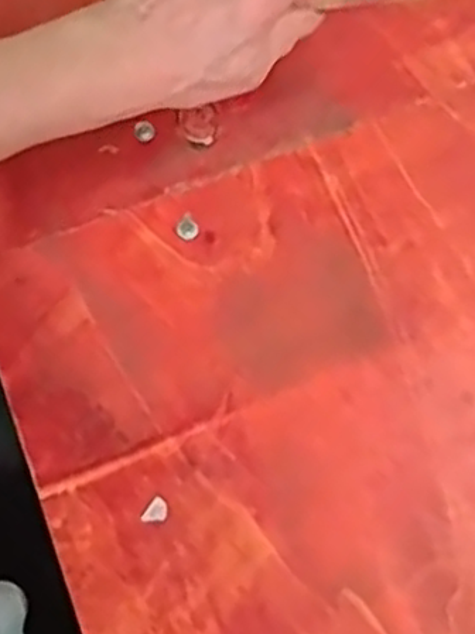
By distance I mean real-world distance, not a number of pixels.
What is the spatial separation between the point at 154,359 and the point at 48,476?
0.070 m

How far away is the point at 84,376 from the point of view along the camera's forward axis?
40.7 centimetres

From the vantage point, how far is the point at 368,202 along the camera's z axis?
44.2 cm

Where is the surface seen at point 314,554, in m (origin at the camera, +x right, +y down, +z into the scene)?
(0.032, 0.101, 0.401)

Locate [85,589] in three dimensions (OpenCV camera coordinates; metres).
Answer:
(-0.066, 0.115, 0.391)

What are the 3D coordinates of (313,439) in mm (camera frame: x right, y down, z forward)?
(33, 54, 411)

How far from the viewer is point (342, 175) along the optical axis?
443mm

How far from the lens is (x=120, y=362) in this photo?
0.410 metres

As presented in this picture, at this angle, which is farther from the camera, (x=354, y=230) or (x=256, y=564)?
(x=354, y=230)

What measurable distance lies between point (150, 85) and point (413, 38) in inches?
6.27

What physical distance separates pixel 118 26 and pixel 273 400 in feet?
0.616

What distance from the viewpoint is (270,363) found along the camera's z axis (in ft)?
1.372

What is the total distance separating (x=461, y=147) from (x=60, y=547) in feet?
0.906

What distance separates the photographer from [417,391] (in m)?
0.419

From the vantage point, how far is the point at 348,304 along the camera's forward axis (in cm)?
42.8

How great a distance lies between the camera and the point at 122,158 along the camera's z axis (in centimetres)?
43.7

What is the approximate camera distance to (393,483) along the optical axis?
1.330ft

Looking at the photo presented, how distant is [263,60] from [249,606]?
0.814 ft

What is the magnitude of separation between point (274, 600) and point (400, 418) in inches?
3.79
